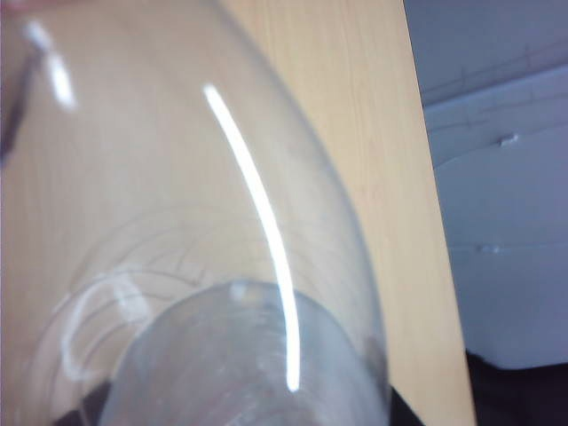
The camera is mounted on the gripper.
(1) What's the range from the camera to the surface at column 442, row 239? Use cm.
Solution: about 58.9 centimeters
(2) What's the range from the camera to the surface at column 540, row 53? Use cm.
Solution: about 147.5 centimeters
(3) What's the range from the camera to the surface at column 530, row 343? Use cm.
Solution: about 156.2 centimeters
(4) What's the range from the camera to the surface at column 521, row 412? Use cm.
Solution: about 110.7 centimeters
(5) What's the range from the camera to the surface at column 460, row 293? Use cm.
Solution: about 171.4 centimeters
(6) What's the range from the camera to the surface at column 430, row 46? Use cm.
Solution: about 170.7 centimeters
